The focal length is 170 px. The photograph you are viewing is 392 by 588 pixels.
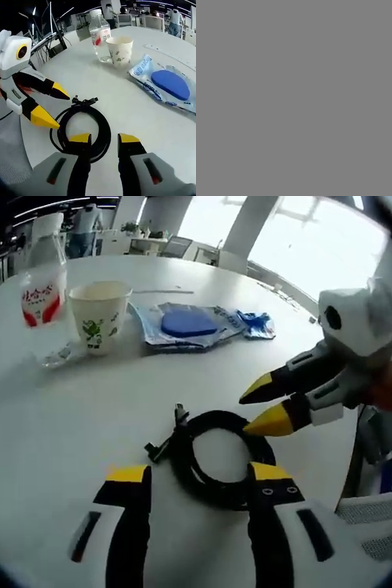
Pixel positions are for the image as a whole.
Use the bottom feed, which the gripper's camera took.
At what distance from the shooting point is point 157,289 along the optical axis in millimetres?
368

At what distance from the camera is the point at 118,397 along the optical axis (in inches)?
6.41

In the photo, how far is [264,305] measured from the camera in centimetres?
61.1

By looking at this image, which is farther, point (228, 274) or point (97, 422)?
point (228, 274)

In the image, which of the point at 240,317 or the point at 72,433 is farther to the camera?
the point at 240,317

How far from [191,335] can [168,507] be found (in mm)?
233

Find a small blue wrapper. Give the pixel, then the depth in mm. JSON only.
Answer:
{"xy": [256, 323], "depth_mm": 368}

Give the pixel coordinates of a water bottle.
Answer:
(43, 286)

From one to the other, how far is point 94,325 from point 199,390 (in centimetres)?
14.1

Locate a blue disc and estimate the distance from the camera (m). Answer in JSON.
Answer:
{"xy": [183, 325], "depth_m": 0.259}

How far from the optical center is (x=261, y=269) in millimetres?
1929

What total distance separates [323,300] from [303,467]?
0.196 meters

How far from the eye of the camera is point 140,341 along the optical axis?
225 millimetres

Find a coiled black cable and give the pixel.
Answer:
(214, 416)

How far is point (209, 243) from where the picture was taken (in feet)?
7.826

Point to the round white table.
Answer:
(31, 416)

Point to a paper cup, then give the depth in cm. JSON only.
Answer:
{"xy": [99, 315], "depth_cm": 14.0}

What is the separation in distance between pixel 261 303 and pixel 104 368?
67.8 centimetres

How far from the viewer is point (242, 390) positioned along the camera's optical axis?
0.229m

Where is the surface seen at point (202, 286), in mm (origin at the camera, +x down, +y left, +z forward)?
(-354, -19, 498)

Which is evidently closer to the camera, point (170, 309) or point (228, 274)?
point (170, 309)

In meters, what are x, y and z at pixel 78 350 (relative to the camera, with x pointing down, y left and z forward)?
(-0.054, 0.153, 0.180)

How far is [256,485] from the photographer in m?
0.079
